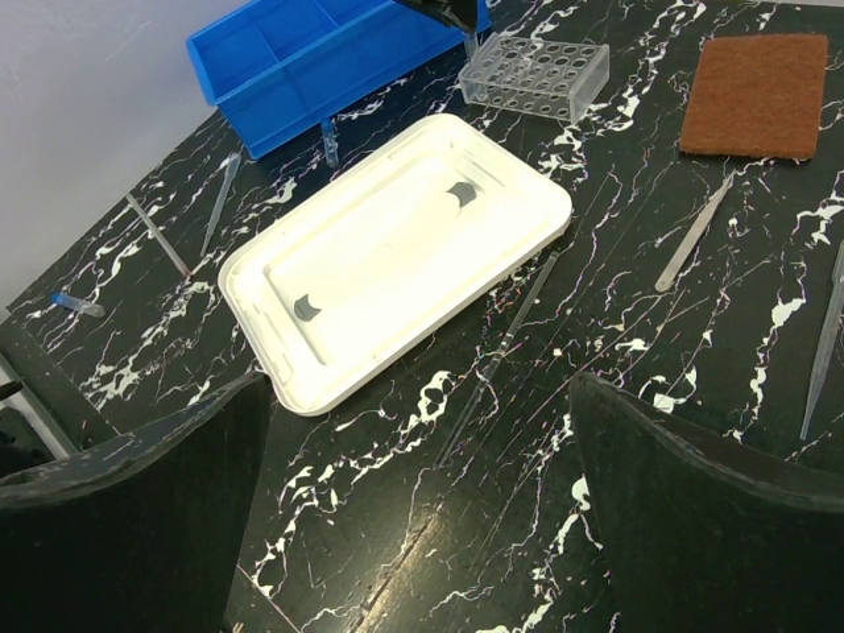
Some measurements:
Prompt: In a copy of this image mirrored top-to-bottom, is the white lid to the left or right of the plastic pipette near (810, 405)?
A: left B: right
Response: A

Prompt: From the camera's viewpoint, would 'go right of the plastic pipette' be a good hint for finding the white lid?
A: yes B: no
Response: B

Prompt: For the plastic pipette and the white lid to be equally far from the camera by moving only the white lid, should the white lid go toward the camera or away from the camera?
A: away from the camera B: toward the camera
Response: B

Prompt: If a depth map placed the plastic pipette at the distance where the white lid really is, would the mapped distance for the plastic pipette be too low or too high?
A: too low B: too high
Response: B

